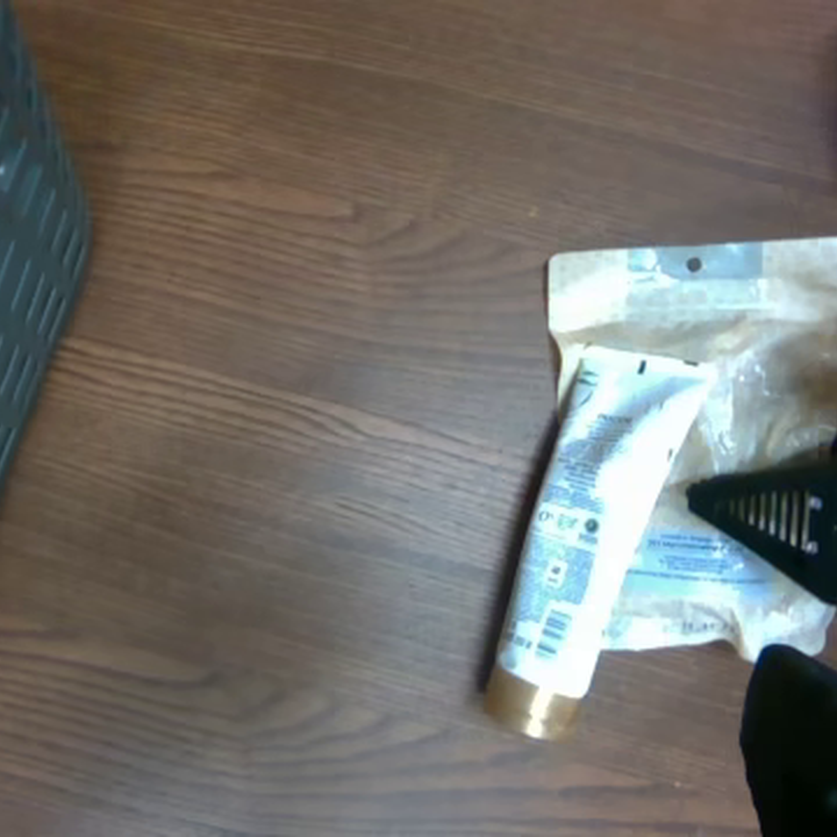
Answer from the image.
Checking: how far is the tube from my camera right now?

41.6 cm

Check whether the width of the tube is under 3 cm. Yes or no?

no

